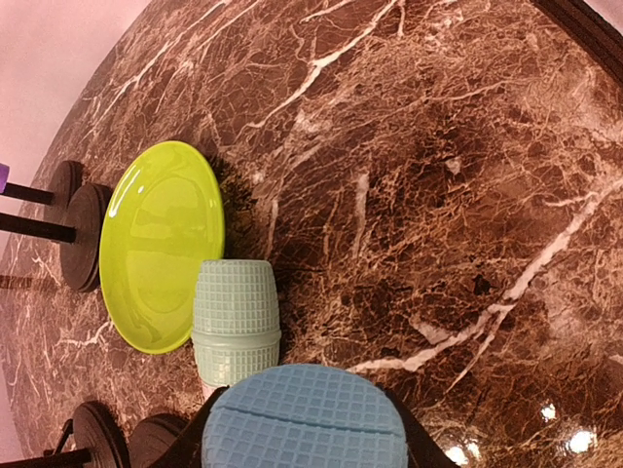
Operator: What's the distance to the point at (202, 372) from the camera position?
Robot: 147 mm
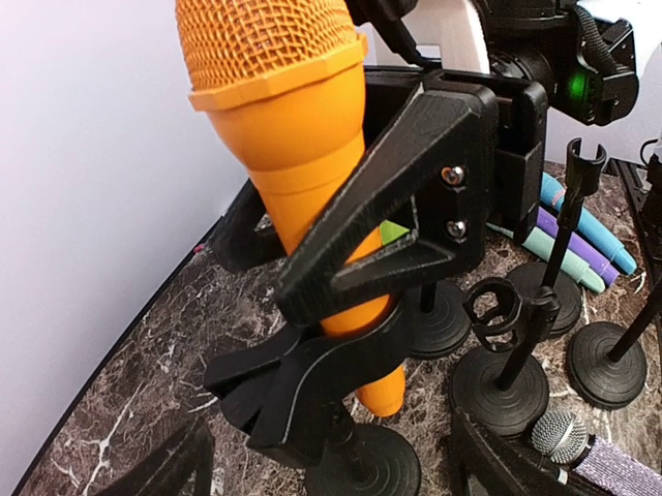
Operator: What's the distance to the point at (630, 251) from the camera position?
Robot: 403 mm
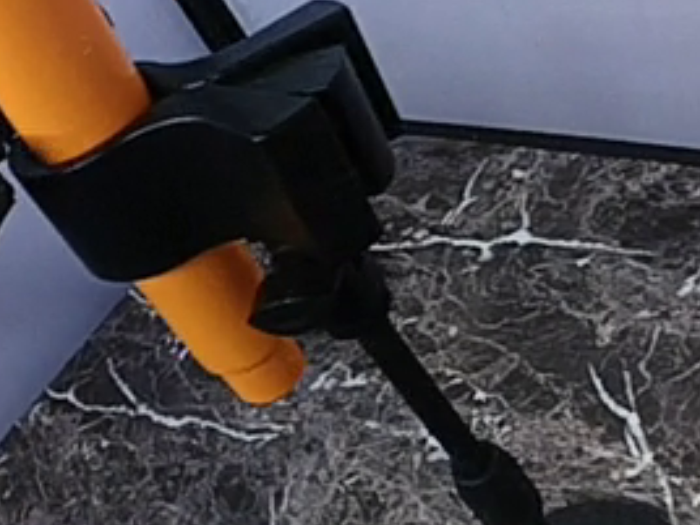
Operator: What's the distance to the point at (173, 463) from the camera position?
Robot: 618 mm
